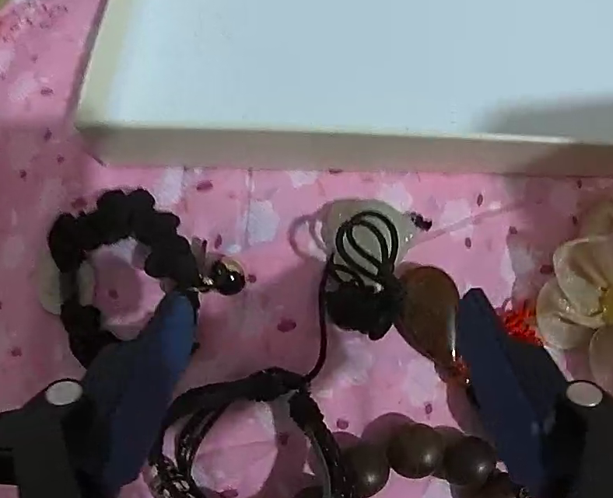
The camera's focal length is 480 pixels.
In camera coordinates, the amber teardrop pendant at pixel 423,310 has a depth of 16.3 centimetres.
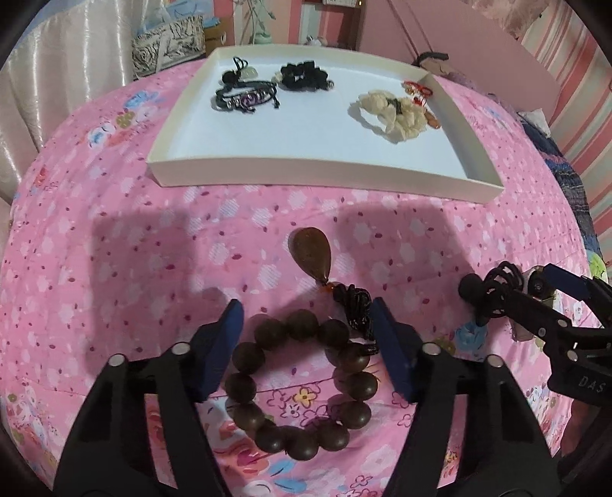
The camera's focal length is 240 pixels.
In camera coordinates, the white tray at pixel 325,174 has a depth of 16.9 centimetres.
